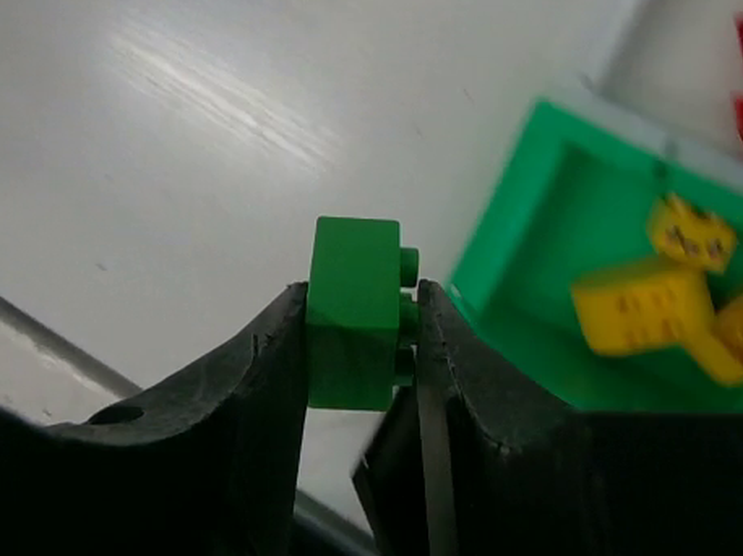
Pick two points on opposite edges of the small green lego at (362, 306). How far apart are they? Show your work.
True size ≈ 4.1 cm
Opposite edges: (362, 219), (362, 409)
Size in the image = 409 - 219 = 190 px
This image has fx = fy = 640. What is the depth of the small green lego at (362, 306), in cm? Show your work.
Depth = focal length · true size / size in the image = 640 · 4.1 / 190 = 13.8 cm
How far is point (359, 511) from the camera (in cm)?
41.1
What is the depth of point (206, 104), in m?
0.37
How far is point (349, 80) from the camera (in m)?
0.35
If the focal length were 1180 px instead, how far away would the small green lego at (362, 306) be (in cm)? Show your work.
Depth = focal length · true size / size in the image = 1180 · 4.1 / 190 = 25.5 cm
